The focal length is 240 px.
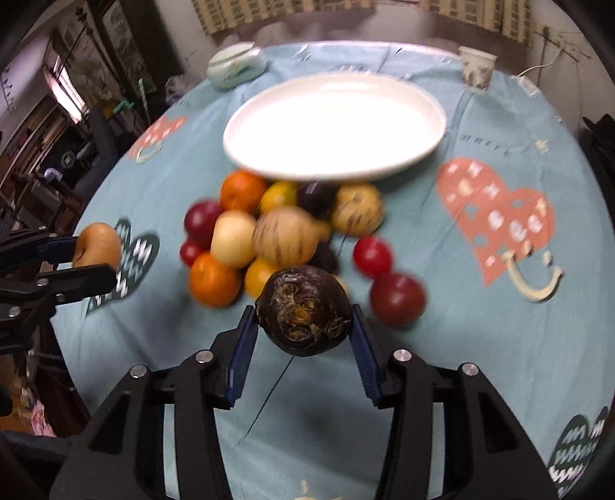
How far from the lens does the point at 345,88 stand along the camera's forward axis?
28.4 centimetres

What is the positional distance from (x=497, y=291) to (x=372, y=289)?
0.11 meters

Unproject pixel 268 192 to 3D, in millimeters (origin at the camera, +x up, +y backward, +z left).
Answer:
(49, -193, 30)

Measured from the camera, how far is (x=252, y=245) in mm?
149

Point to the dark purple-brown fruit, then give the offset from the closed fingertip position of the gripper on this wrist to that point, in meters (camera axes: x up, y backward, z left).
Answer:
(303,309), offset (0.011, 0.027, 0.002)

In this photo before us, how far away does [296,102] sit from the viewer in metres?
0.30

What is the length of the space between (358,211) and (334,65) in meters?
0.41

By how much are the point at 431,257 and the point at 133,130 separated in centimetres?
311.9

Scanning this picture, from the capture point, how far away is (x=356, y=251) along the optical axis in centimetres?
16.5

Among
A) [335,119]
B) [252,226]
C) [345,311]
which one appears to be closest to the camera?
[345,311]

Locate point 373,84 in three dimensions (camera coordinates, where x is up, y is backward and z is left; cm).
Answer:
(23.9, -26.6, -9.9)

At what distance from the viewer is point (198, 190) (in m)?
0.26

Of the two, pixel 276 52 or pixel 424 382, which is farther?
pixel 276 52

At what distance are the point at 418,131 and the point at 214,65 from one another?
0.44 m

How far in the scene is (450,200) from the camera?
18.3 centimetres

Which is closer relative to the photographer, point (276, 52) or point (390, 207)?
point (390, 207)

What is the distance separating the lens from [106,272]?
0.10m

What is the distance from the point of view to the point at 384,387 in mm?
66
